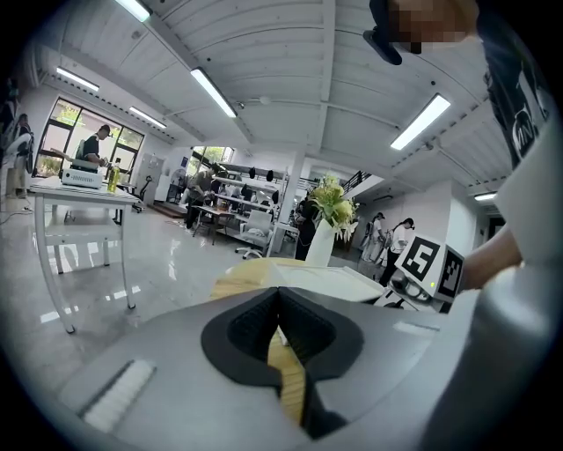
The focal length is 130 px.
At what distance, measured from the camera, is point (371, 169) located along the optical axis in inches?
120.93

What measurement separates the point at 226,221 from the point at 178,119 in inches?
135.96

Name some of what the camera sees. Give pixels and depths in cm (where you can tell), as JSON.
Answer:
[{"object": "table", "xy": [239, 280]}, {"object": "vase", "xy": [327, 233], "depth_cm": 40.4}, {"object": "lid", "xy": [331, 280], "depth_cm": 27.6}]

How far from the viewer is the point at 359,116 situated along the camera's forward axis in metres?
1.79

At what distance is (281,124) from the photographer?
273.8 centimetres

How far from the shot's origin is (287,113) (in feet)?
7.53

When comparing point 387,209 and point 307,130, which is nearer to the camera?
point 307,130

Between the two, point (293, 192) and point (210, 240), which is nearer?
point (210, 240)

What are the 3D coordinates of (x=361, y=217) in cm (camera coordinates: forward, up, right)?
(502.7, 28.9, 347.9)

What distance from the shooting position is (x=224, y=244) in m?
2.84

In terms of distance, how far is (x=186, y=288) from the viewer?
127.3 cm

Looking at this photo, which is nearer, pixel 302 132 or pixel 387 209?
pixel 302 132

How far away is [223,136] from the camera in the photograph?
146.79 inches

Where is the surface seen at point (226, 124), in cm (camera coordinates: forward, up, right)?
(305.0, 277.1, -145.7)

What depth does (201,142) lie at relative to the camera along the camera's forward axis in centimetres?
393.3

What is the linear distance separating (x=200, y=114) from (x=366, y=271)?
6.15m

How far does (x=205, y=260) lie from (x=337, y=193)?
7.297 feet

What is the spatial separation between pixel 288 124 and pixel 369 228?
13.209ft
